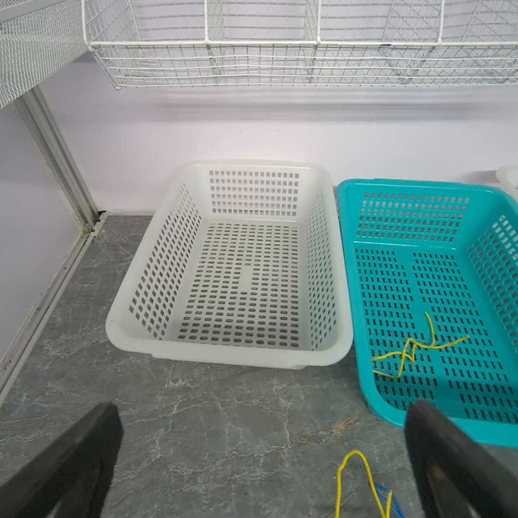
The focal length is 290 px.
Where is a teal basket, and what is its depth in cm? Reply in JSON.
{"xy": [510, 432], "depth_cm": 23.9}
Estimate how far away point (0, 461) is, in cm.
32.2
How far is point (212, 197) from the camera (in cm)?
55.5
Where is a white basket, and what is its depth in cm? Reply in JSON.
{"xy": [227, 357], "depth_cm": 28.7}
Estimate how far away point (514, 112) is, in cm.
49.0
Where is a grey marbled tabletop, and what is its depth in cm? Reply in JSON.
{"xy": [197, 426], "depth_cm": 34.3}
